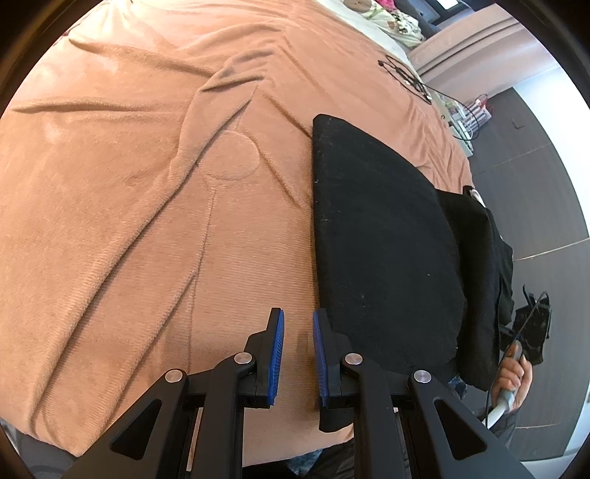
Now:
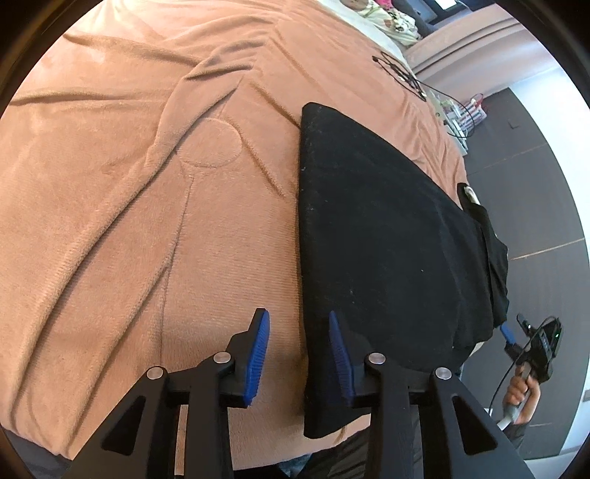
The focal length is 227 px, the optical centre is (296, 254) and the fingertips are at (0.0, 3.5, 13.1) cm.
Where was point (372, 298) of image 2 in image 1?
[383, 303]
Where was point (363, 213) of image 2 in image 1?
[372, 223]
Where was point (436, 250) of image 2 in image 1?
[441, 256]
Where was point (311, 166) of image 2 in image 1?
[323, 179]
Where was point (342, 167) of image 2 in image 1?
[352, 178]
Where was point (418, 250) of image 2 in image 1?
[424, 256]
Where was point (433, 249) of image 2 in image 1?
[438, 255]
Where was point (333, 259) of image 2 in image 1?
[347, 266]
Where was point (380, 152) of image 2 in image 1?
[386, 161]
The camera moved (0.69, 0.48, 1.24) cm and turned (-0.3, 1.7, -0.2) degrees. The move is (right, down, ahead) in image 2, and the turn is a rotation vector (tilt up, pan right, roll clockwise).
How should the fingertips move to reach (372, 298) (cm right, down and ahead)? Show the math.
Same point in image 1: (383, 303)
Lens distortion: small
Corrected for the turn = (383, 303) rotated by (0.3, -1.7, 0.2) degrees = (375, 302)
Shift in y = 302 − 298 = 4 px, too small to triangulate
Depth ≈ 16.7 cm
Right of the camera ≈ 6.0 cm
Down from the camera ≈ 3.4 cm
From the fingertips = (right, down, depth) − fingertips = (6.0, 3.4, 16.7) − (0.0, 3.5, 13.1) = (6.0, -0.1, 3.6) cm
Between the fingers? no
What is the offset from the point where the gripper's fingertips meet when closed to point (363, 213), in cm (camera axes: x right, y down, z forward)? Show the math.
Same point in image 1: (372, 223)
Lens distortion: small
Corrected for the turn = (372, 223) rotated by (0.3, -1.7, 0.2) degrees = (365, 222)
Shift in y = 222 − 213 = 9 px, too small to triangulate
Depth ≈ 18.4 cm
Right of the camera ≈ 5.7 cm
Down from the camera ≈ -3.4 cm
From the fingertips = (right, down, depth) − fingertips = (5.7, -3.4, 18.4) − (0.0, 3.5, 13.1) = (5.7, -6.9, 5.3) cm
Between the fingers? no
